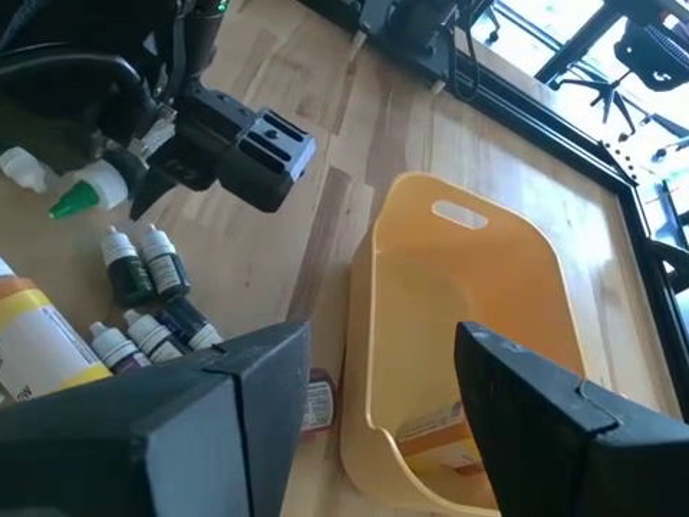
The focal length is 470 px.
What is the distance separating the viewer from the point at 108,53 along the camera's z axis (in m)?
0.153

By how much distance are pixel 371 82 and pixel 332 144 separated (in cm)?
12.5

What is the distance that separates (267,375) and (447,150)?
0.459 m

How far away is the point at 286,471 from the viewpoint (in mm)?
85

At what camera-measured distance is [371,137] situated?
44.4 cm

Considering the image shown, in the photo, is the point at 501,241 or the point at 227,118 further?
the point at 501,241

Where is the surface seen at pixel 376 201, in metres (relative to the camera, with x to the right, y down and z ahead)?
(0.028, -0.049, 0.402)

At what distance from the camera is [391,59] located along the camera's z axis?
21.06 inches

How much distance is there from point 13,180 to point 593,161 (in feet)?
2.079

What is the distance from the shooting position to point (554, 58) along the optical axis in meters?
2.293

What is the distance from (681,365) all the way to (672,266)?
0.478 feet

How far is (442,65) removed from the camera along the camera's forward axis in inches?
21.17

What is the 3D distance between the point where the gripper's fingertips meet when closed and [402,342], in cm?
23.1

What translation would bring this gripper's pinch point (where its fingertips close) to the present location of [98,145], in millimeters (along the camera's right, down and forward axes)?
(-99, -59, 58)

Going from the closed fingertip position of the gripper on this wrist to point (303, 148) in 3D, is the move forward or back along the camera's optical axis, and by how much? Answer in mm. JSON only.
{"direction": "forward", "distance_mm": 116}

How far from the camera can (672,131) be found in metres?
3.315

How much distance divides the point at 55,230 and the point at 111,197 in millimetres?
41

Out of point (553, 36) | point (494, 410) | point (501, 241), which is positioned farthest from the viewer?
point (553, 36)

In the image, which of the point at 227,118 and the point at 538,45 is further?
the point at 538,45

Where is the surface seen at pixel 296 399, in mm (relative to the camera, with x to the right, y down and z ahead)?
(-9, 27, 90)

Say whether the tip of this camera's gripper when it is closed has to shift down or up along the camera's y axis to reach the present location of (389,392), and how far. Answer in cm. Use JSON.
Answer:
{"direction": "down", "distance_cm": 7.0}

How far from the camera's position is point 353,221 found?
0.376m

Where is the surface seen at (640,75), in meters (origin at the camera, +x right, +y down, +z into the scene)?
(1.734, -1.071, 2.702)

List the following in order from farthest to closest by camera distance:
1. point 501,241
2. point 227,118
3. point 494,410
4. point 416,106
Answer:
1. point 416,106
2. point 501,241
3. point 227,118
4. point 494,410

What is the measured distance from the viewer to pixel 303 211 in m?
0.357

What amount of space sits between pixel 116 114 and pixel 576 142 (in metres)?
0.621
